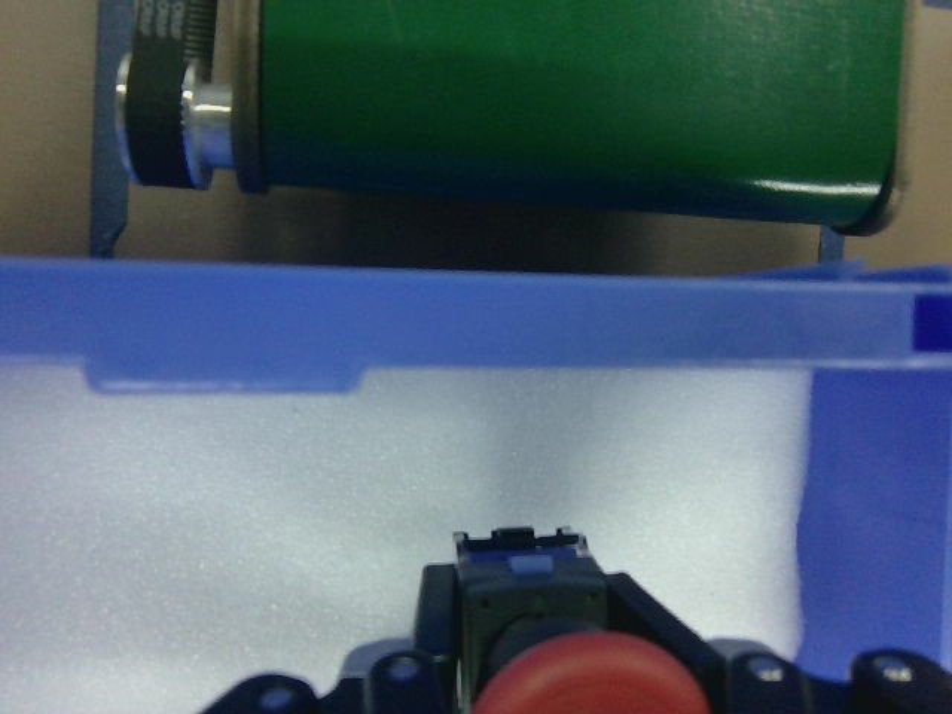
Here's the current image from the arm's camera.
<question>Checking: how far is the white foam from my camera right now? Answer in a sentence.</question>
<answer>Along the camera's viewing axis, the white foam is 20.1 cm out.</answer>
<question>how much left or right till im lined up with the white foam
Answer in a sentence.</question>
<answer>The arm's lateral step to align the jaws with the white foam is 9.5 cm to the left.</answer>
